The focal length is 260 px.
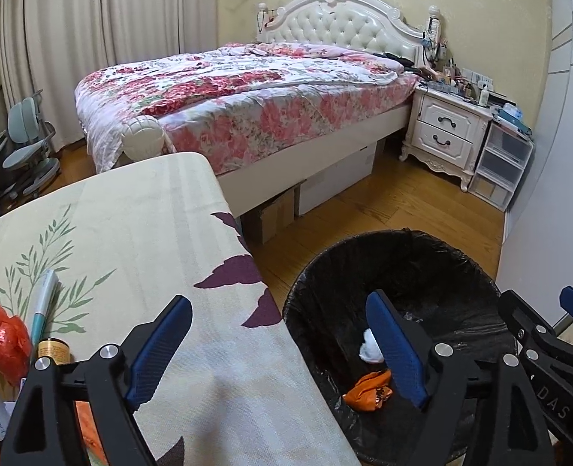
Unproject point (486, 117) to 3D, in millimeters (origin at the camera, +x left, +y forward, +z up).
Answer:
(-1180, 1096, 663)

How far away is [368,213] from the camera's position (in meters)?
1.242

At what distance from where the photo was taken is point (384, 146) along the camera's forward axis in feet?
5.796

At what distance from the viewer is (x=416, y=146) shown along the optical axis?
5.046ft

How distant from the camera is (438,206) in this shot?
130.8cm

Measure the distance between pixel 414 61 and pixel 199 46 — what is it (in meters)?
2.312

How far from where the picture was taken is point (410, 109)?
1.461 m

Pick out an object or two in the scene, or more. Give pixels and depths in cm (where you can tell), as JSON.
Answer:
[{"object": "black liner", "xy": [464, 261], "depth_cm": 27.8}, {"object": "white paper wad", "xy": [370, 349], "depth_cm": 28.4}, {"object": "crumpled orange bag", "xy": [367, 388], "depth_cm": 25.7}, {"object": "small brown bottle", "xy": [54, 352]}, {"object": "cream floral cloth", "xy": [116, 240], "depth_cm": 19.6}, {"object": "pen", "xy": [44, 298]}]

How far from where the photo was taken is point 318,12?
1717 mm

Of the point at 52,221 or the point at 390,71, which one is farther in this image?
the point at 390,71

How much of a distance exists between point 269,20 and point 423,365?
3087mm

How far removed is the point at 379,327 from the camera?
10.1 centimetres

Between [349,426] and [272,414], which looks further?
[349,426]

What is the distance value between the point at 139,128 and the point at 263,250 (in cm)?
71.0

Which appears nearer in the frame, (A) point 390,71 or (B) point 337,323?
(B) point 337,323

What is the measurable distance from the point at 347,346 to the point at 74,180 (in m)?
2.154

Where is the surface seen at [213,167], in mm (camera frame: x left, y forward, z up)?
(188, 652, 170)

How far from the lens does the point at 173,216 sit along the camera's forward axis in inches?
8.79
